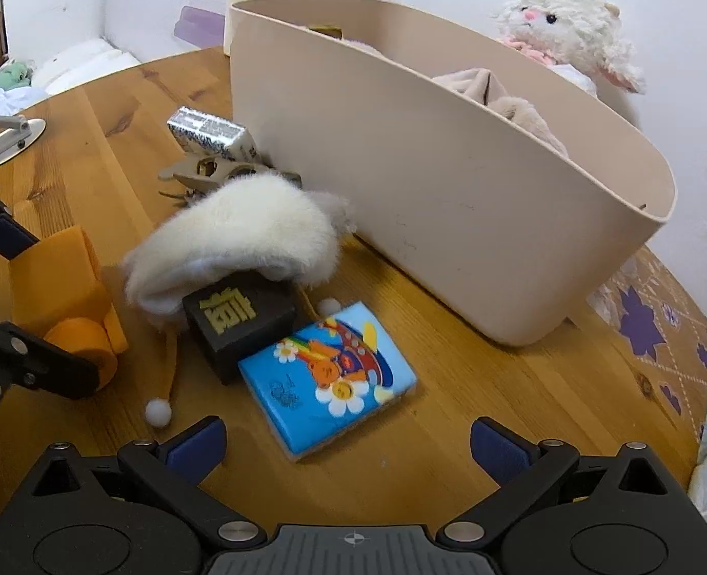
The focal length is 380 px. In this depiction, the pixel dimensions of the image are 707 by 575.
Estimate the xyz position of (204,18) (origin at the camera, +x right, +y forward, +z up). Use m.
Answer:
(-0.361, 0.730, 0.682)

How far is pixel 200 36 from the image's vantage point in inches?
30.35

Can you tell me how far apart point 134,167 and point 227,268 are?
0.17 m

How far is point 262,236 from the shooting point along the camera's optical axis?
15.5 cm

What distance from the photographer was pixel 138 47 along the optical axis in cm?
87.8

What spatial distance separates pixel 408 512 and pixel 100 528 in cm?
13.4

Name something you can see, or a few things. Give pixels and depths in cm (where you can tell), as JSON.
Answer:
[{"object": "blue cartoon packet", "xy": [328, 377], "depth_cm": 15.8}, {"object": "beige bin", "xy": [459, 177], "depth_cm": 15.7}, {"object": "lamb plush", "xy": [562, 28]}, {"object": "black box", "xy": [241, 318], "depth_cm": 15.6}]

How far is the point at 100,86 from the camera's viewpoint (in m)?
0.34

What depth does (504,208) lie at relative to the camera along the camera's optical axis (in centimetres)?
15.0

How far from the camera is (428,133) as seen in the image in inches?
6.09

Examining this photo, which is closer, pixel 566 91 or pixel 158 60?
pixel 566 91

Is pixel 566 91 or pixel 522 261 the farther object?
pixel 566 91

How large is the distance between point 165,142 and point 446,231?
0.780 ft

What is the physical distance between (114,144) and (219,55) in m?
0.24

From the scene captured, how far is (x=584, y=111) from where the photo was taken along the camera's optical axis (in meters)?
0.25

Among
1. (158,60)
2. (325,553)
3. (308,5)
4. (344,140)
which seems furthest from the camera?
(158,60)

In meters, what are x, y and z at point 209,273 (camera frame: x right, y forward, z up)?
(-0.061, 0.156, 0.007)

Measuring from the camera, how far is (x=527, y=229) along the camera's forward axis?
5.76 inches
